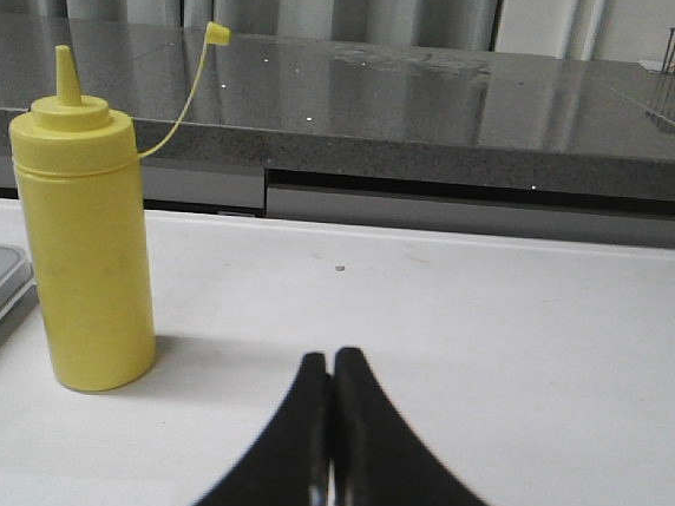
(1) In a left-right mirrored copy of this photo, which side shows the bottle at (77,162), right or left?
Solution: right
(2) If you push the bottle at (77,162) toward the centre of the photo, on which side of it are you, right or left?
Solution: left
